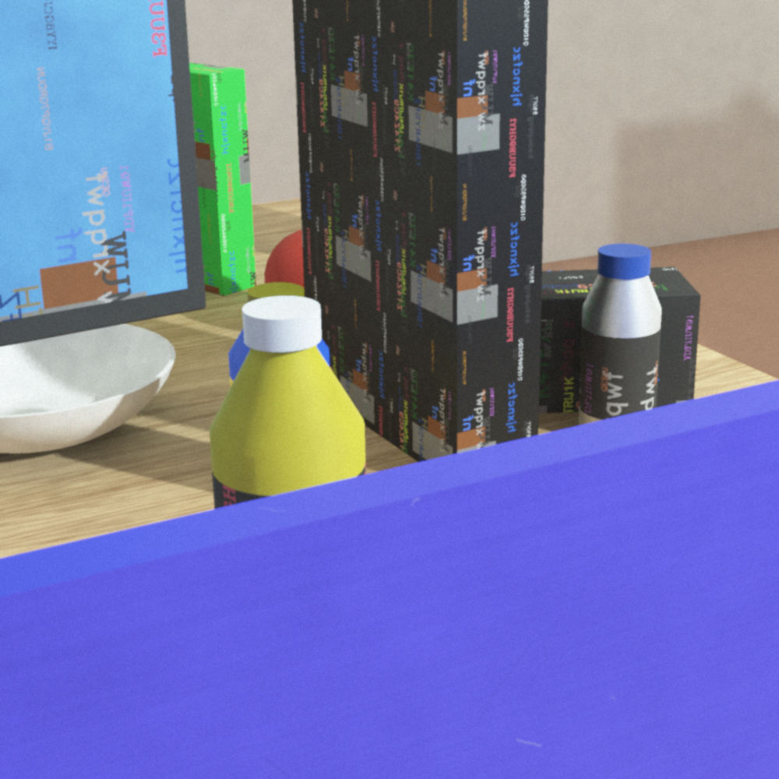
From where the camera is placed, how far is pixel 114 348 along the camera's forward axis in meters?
0.901

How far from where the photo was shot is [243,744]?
1.239ft

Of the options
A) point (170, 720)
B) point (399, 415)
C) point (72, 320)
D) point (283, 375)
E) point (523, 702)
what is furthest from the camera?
point (399, 415)

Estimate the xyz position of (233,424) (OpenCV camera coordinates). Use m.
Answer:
(-0.060, 0.014, 0.528)

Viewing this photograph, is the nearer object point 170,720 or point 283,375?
point 170,720

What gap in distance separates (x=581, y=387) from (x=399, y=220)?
0.155 m

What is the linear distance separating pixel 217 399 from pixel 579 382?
0.771ft

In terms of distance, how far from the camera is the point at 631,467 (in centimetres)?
41.2

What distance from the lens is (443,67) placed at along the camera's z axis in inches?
26.91

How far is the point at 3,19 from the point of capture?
0.566 meters

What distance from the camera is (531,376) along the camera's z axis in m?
0.756

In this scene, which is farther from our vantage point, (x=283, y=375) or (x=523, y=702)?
(x=283, y=375)

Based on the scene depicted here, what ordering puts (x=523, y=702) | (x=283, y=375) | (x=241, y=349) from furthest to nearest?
(x=241, y=349) > (x=283, y=375) > (x=523, y=702)

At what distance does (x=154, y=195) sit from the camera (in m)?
0.624

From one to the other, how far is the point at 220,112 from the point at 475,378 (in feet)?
1.368

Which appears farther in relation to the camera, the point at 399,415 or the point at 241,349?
the point at 399,415

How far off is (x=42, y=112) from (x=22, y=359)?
0.345m

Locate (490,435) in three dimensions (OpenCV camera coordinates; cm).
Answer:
(5.5, 2.5, 75.4)

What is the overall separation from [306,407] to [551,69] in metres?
3.706

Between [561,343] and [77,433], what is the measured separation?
293 mm

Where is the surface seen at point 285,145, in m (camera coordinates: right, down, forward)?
(-0.287, -0.674, 3.794)

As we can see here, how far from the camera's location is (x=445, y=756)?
0.414 meters

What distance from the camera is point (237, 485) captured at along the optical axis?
0.529 meters
